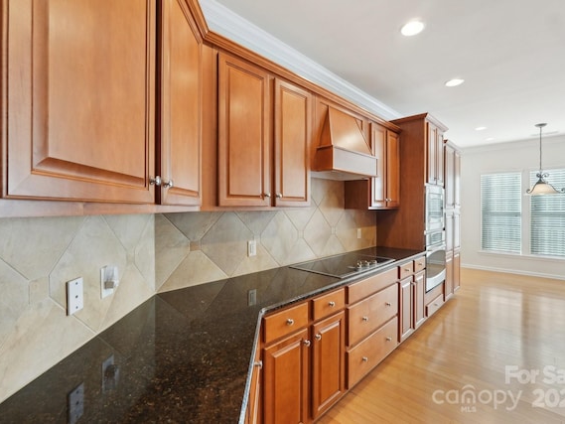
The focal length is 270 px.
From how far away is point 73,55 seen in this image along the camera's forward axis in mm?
602

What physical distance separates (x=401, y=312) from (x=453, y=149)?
272 cm

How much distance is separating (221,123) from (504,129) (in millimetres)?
5307

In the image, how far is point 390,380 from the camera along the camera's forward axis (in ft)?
7.31

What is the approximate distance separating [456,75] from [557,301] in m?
3.79

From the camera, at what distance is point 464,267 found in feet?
20.0

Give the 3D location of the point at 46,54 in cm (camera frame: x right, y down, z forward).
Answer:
(-44, -30, 53)

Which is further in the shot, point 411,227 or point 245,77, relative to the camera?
point 411,227

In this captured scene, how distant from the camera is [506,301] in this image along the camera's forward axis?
399 cm

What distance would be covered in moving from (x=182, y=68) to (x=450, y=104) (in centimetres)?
364

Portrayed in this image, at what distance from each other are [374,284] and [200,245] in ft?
4.58

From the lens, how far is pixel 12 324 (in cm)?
80

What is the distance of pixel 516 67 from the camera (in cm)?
253

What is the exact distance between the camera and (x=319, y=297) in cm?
170

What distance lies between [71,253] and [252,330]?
765 millimetres

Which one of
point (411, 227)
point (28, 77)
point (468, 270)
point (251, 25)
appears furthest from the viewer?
point (468, 270)

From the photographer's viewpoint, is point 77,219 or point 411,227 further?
point 411,227

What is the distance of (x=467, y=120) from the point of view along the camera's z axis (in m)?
4.16

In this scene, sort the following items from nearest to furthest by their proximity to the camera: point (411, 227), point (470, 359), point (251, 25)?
point (251, 25) < point (470, 359) < point (411, 227)

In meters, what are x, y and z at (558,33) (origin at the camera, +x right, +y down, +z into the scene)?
(2.11, -1.37, 2.03)

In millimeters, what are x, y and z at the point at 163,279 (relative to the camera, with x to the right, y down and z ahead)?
(-714, 406, 1668)

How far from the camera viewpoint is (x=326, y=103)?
2.23 m
